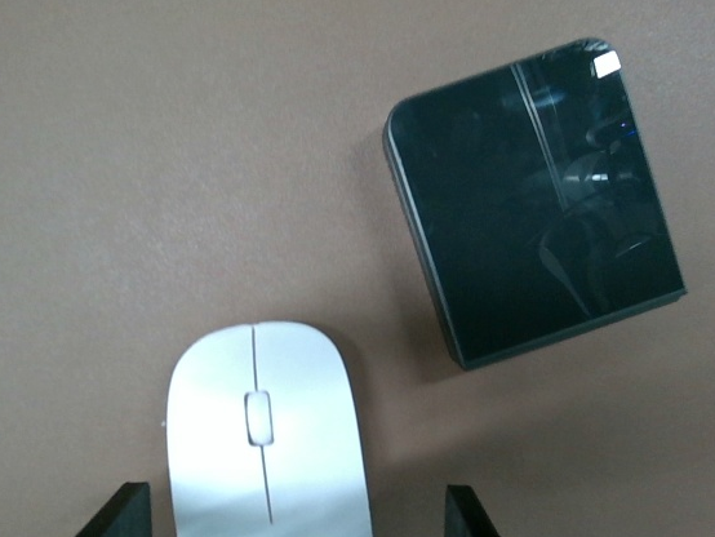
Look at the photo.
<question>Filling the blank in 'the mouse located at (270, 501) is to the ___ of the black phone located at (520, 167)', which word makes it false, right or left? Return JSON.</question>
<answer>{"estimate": "right"}</answer>
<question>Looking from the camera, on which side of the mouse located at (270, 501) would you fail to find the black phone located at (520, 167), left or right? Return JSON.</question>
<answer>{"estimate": "left"}</answer>
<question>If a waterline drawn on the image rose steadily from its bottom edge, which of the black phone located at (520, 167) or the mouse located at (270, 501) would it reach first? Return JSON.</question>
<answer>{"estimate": "the mouse"}</answer>
